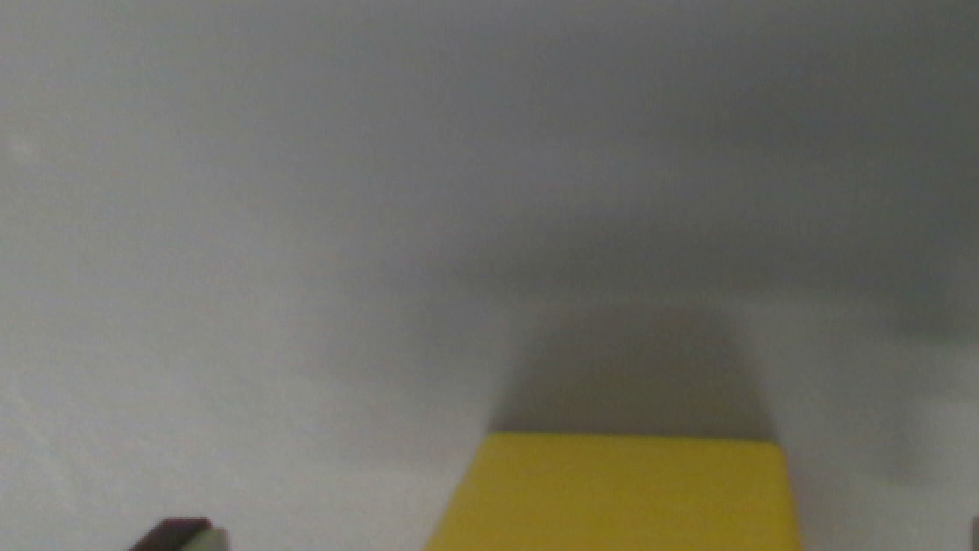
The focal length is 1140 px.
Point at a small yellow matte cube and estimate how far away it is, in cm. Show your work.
Position in the image: (542, 501)
Edges: (451, 502), (793, 502)
Span in pixels = 793 − 451 = 342 px
Actual span ≈ 4.5 cm
Depth = focal length × actual span / span in pixels = 1140 × 4.5 / 342 = 15.0 cm
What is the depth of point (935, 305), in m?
0.167
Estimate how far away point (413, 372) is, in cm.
17.3
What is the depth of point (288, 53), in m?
0.168
